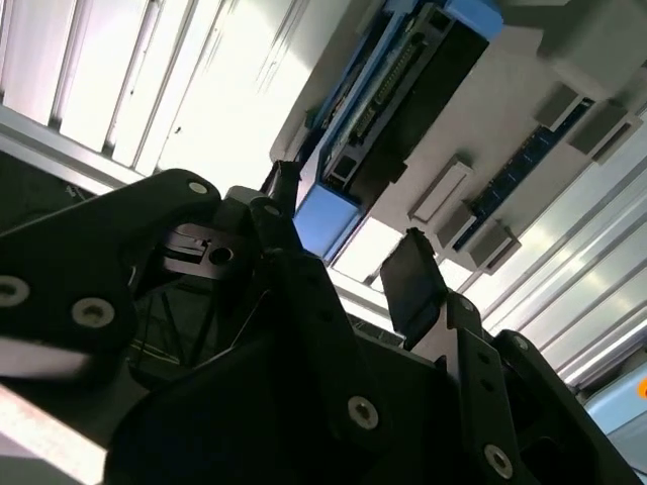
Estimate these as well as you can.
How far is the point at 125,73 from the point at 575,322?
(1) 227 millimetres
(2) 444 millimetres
(2)
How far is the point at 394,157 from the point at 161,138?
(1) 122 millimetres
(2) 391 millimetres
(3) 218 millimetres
(3)
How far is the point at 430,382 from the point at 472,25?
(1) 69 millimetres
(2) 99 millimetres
(2)
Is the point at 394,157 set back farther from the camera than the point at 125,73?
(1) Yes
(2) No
(2)
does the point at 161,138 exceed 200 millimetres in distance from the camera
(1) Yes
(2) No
(1)
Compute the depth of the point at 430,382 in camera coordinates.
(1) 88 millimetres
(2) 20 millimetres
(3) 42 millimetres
(1)
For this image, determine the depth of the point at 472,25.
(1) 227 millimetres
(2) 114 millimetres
(2)
